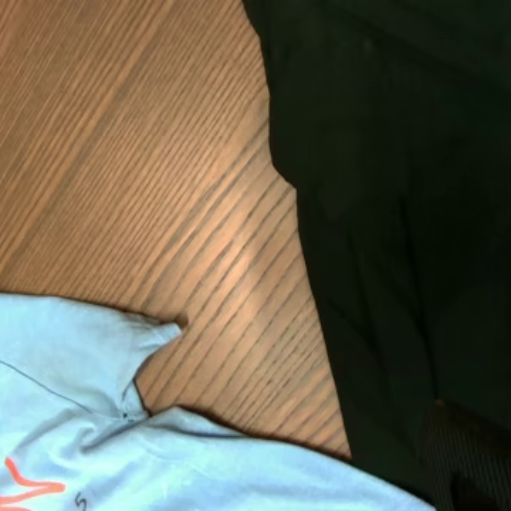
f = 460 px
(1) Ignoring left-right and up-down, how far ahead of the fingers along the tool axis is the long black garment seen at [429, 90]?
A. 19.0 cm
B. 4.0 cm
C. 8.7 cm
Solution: A
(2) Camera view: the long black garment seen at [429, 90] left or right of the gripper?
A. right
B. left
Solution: A
